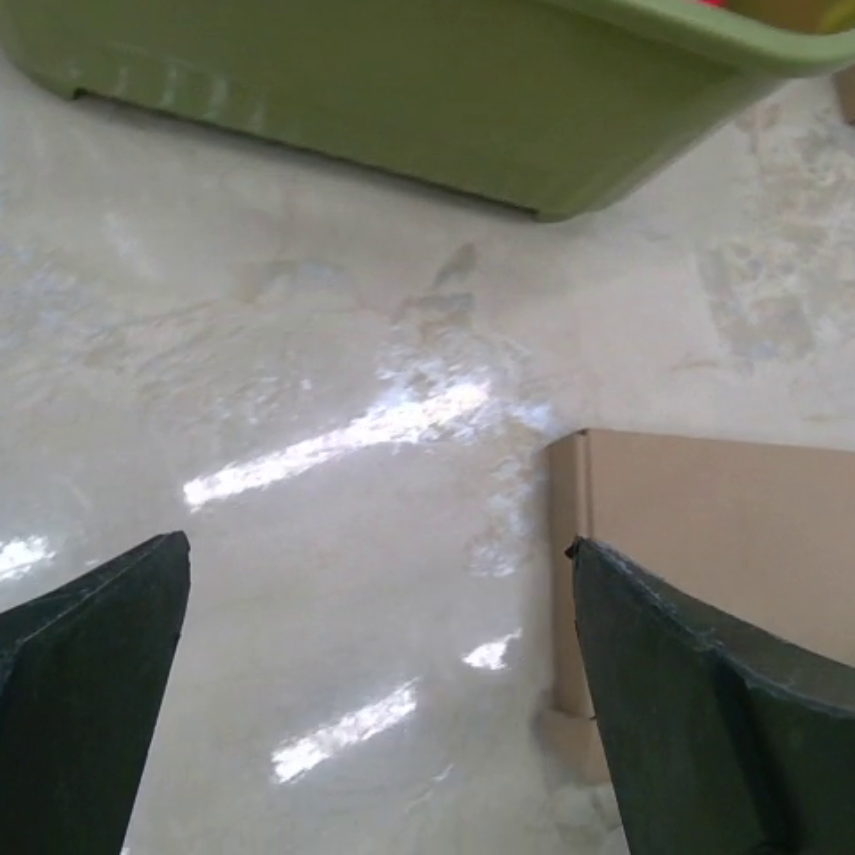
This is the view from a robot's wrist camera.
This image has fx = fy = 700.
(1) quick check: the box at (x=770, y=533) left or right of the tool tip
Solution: right
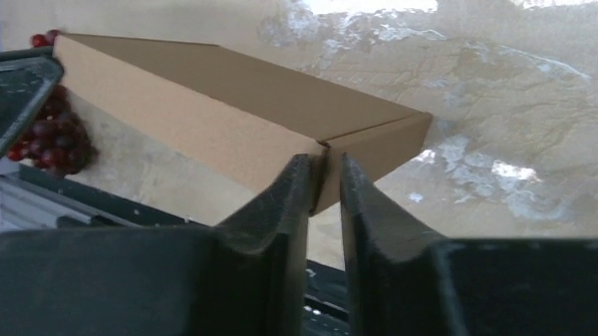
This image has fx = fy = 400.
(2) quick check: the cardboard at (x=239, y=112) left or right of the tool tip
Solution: left
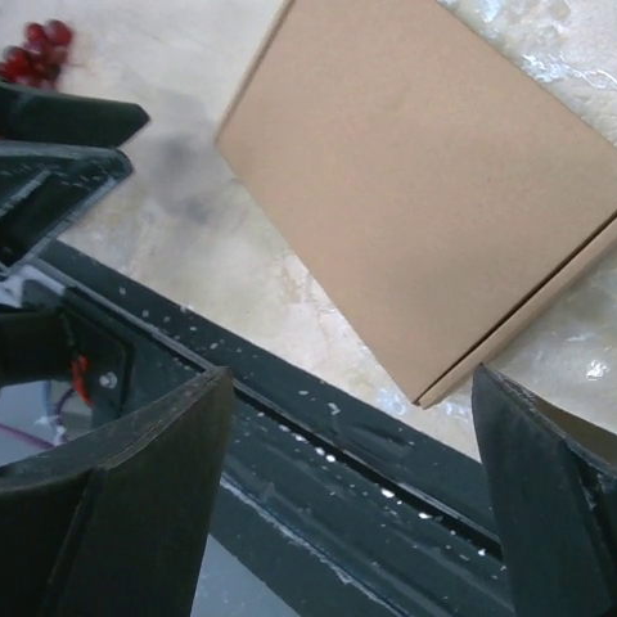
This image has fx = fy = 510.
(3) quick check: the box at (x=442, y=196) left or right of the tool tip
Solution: right
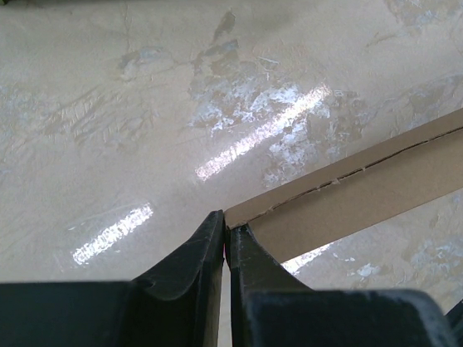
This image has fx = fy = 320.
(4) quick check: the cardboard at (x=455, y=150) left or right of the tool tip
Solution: right
